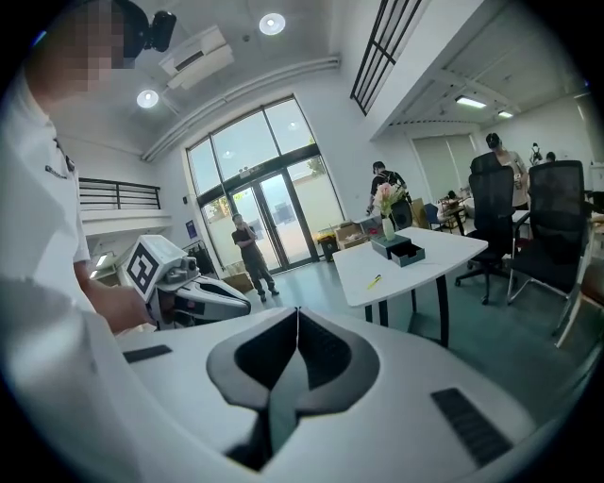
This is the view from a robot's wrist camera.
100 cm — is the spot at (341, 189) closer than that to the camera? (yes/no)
No.
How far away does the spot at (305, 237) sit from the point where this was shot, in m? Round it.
About 3.53 m.
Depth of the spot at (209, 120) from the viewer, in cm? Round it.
About 283 cm.
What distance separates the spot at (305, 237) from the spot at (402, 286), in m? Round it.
About 3.11 m.
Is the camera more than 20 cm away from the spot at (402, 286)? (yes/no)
Yes.
